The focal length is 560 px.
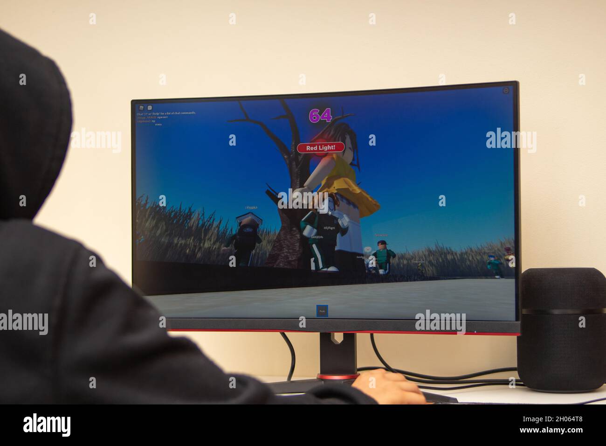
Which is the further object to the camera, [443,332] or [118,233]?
[118,233]

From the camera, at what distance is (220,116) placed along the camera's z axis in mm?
1138

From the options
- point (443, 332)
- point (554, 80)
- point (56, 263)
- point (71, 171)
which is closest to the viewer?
point (56, 263)

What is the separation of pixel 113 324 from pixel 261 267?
75 centimetres

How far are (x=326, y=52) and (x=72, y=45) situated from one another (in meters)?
0.70

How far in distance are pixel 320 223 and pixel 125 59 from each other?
0.76 m

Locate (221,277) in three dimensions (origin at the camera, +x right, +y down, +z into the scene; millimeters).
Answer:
(-166, 111, 1131)

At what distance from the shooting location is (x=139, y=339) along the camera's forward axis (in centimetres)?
38

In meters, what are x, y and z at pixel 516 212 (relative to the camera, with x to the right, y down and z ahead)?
(0.39, -0.02, 1.01)

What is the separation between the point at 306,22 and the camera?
1.36m

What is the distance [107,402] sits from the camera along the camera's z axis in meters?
0.38

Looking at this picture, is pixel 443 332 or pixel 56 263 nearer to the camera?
pixel 56 263

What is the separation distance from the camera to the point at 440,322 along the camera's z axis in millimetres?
1028

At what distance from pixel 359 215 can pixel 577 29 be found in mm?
660

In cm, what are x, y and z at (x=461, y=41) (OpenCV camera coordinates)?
(36, -42, 128)

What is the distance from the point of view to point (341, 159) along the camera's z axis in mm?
1096

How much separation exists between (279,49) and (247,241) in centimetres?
53

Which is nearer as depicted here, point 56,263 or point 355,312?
point 56,263

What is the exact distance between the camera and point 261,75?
1378mm

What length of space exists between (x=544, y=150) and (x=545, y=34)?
0.26m

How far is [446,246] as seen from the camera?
104cm

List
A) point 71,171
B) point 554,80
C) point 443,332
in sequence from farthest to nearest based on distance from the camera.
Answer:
point 71,171
point 554,80
point 443,332

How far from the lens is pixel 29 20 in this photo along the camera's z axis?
154 centimetres
